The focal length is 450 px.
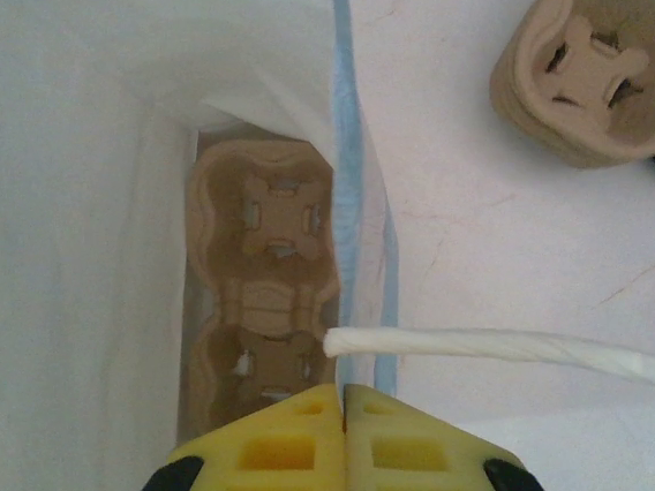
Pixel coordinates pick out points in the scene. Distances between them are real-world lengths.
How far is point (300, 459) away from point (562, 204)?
322mm

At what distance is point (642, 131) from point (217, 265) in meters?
0.272

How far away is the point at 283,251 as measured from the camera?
0.328m

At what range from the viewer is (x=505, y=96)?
0.275 metres

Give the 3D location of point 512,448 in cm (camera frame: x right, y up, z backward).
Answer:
(14.1, -15.5, -33.8)

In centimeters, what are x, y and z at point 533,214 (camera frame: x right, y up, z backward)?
(15.4, 2.3, -33.3)

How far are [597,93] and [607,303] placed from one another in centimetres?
15.2

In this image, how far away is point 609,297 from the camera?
1.087 feet

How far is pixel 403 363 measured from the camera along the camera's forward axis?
1.124 ft

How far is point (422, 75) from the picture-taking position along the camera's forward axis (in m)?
0.336

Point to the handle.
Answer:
(512, 350)

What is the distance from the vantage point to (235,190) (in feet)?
1.037

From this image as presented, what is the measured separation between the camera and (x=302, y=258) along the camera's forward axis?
0.325 meters

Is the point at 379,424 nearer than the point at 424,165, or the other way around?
the point at 379,424

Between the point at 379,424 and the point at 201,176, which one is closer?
the point at 379,424

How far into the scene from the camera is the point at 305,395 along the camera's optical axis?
0.084m

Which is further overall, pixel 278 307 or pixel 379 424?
pixel 278 307

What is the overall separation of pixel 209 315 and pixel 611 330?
11.60 inches

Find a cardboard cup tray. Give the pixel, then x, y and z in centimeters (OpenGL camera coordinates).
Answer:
(264,258), at (-4.4, -0.9, -32.2)
